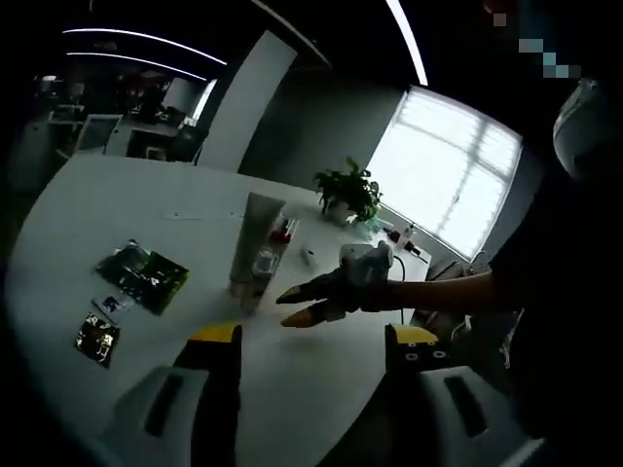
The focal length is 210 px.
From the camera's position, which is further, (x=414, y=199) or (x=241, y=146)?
(x=241, y=146)

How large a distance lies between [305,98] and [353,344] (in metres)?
3.697

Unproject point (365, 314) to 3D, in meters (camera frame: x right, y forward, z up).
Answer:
(0.120, 0.457, -0.194)

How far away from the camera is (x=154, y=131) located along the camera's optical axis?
1.529 metres

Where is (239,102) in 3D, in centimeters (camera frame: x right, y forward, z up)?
(-105.8, 231.1, 183.7)

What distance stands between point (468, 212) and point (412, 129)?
4.172 ft

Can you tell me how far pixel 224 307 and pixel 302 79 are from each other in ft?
13.264

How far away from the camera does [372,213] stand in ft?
3.867

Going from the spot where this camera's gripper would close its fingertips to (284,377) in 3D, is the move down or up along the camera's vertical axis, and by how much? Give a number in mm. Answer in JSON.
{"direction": "down", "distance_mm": 148}

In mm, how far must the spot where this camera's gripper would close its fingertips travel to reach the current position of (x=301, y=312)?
190

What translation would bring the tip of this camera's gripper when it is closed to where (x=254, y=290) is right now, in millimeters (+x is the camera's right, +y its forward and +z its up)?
(-89, 167, -34)

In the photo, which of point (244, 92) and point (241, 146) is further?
point (241, 146)

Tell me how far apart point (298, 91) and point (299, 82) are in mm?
251

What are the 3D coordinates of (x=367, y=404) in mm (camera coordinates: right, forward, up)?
(81, 230, -264)

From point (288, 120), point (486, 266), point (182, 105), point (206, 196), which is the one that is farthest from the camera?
point (182, 105)

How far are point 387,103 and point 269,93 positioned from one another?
1747 mm

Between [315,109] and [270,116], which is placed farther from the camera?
[270,116]

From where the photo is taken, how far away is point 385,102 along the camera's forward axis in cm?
231.3

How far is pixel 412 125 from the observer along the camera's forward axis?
2225mm

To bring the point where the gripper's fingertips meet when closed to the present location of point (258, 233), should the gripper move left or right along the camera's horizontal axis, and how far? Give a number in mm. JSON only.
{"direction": "left", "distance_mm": 83}

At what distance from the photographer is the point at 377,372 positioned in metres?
0.298

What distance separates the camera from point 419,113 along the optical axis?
2.146 meters

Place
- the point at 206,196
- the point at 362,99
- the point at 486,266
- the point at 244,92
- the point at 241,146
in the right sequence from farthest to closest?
the point at 241,146, the point at 362,99, the point at 244,92, the point at 486,266, the point at 206,196

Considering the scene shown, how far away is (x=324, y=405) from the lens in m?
0.209

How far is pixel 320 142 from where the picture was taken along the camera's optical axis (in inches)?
113.46

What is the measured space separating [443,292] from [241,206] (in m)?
0.682

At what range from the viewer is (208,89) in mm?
4107
